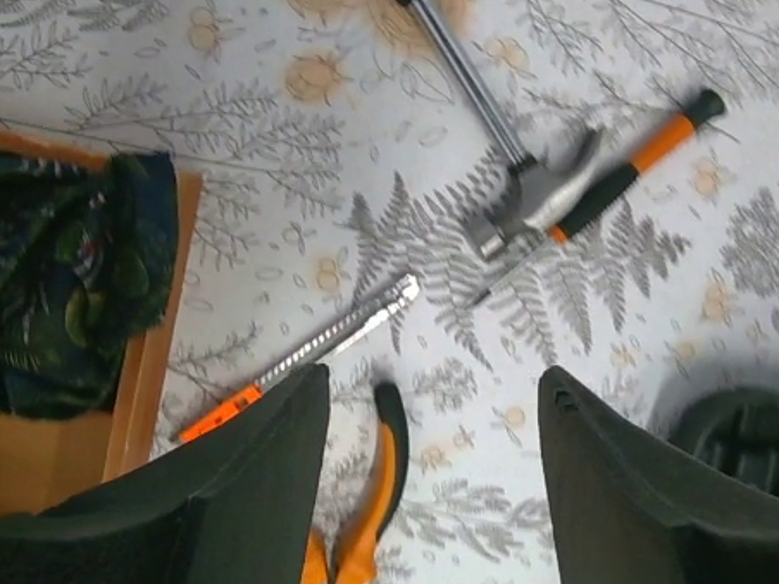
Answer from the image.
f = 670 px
To hold on to the floral cloth @ [31, 262] for as long as possible while panning, which way should the camera go, right or left?
Left
Suppose the picture is shown in a mirror. Does the floral cloth @ [31, 262] then appear on the left?
No
